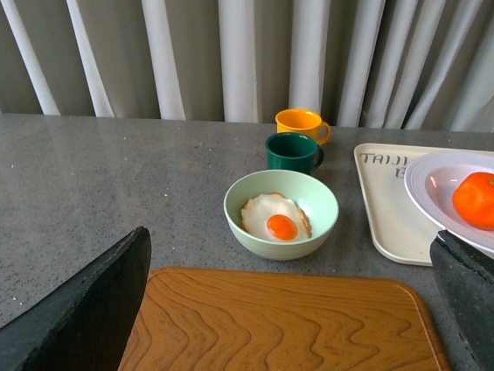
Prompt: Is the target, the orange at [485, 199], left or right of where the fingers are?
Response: right

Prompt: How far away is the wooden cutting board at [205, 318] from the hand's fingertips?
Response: roughly 25.1 cm

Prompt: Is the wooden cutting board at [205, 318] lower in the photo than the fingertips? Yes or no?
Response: yes

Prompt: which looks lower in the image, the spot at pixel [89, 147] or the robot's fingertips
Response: the robot's fingertips

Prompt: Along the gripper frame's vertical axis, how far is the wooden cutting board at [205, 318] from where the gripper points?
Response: down 20.9 cm

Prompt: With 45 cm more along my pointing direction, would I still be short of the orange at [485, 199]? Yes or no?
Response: no

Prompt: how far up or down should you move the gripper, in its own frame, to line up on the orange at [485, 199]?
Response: down 17.2 cm

